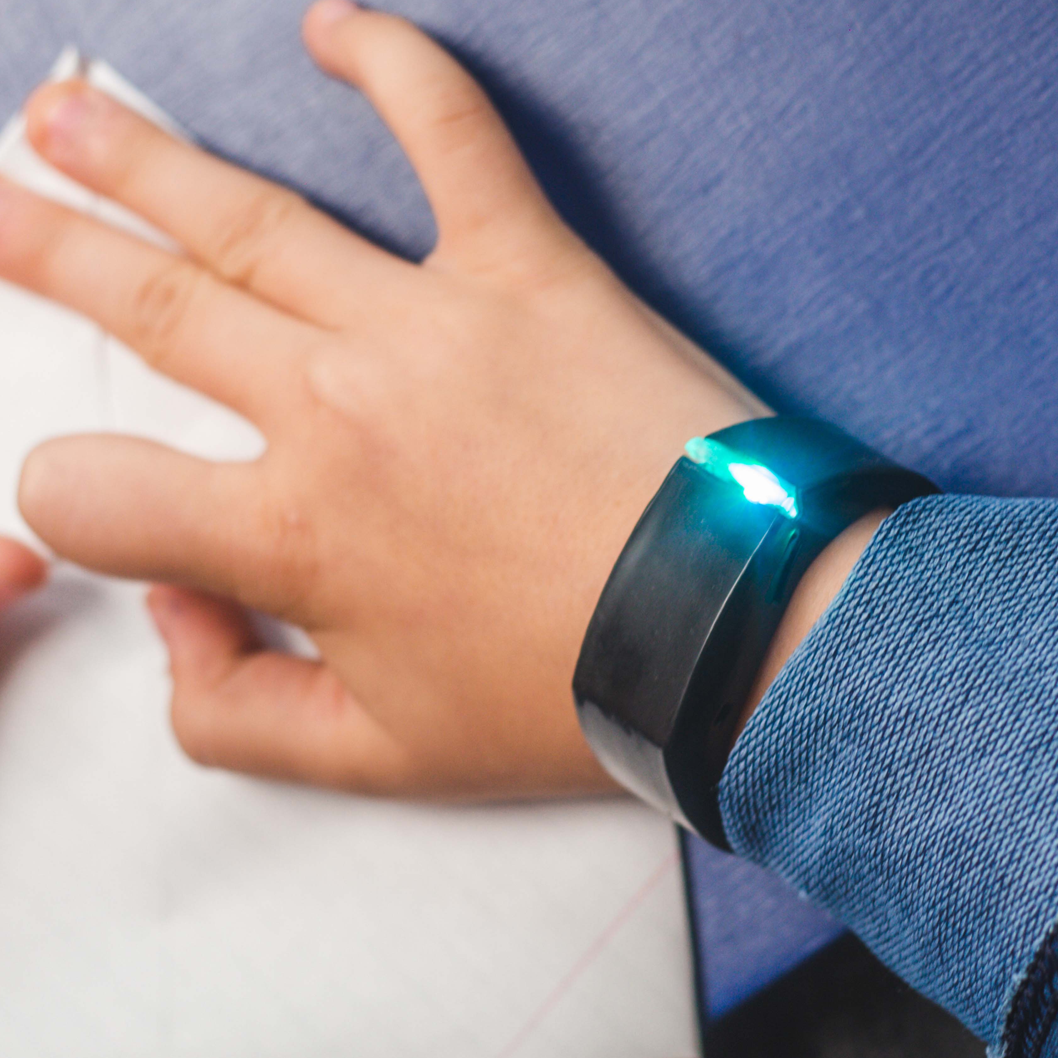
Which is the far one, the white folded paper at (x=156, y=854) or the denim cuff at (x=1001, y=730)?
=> That would be the white folded paper.
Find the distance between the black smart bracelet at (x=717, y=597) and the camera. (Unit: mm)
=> About 222 mm.
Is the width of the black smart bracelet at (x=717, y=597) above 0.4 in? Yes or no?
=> Yes.
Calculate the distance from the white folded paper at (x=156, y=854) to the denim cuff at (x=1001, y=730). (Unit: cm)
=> Best guess: 15.2 cm.
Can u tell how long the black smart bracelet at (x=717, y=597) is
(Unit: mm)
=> Roughly 59 mm.
